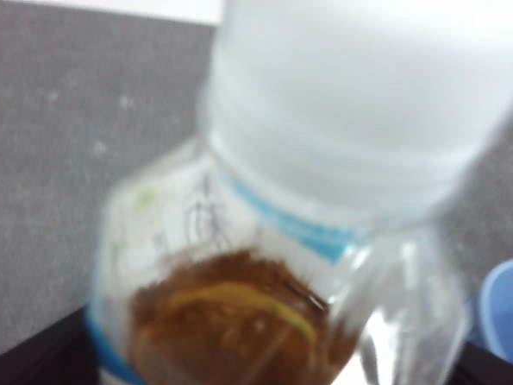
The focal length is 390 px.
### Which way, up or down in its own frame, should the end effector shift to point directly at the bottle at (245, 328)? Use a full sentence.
To aim directly at the bottle at (245, 328), the end effector must shift, in its own frame, down.

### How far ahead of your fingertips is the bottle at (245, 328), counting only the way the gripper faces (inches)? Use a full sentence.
Only counting the approach direction, the bottle at (245, 328) is forward of the fingertip plane by 1.7 inches.

